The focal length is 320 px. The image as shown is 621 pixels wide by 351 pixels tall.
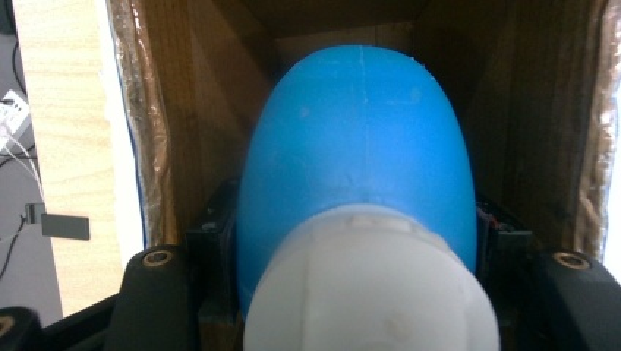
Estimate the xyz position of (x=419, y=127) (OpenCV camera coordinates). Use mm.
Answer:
(26, -11, 75)

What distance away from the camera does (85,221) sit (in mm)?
281

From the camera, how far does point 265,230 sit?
7.4 centimetres

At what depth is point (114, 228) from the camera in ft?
0.92

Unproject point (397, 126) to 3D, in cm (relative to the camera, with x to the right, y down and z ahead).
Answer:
(2.0, -1.2, 7.4)

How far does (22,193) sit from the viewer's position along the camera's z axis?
1008 millimetres

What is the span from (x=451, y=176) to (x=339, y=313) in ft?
0.15

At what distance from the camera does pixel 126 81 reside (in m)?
0.07

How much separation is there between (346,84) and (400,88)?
0.044 ft

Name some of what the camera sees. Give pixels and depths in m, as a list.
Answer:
- blue bottle (359, 160): 0.071 m
- white cap (371, 291): 0.050 m

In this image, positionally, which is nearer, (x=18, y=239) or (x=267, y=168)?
(x=267, y=168)

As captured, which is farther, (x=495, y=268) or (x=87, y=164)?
(x=87, y=164)

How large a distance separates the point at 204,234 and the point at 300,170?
0.085ft

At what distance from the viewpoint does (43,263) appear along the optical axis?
106.2 centimetres

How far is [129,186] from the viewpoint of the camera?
0.26m

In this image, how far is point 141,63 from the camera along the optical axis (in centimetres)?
7.3

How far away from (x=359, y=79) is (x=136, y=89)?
0.05 metres
